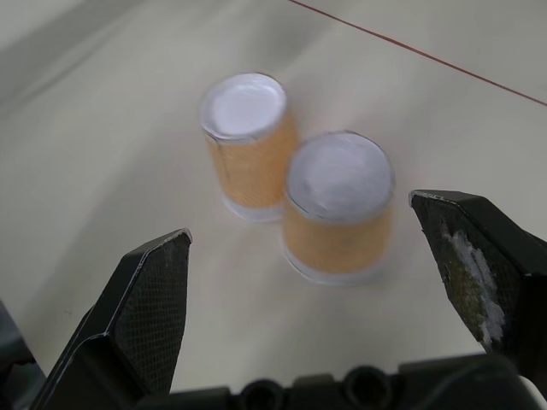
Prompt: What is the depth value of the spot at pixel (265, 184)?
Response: I'd say 0.215 m.

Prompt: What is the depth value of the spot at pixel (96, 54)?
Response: I'd say 0.360 m.

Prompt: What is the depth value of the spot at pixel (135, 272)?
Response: I'd say 0.070 m.

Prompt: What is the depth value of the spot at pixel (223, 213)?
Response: I'd say 0.257 m.

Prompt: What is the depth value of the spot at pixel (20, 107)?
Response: I'd say 0.324 m.

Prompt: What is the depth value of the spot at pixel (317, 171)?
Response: I'd say 0.172 m.

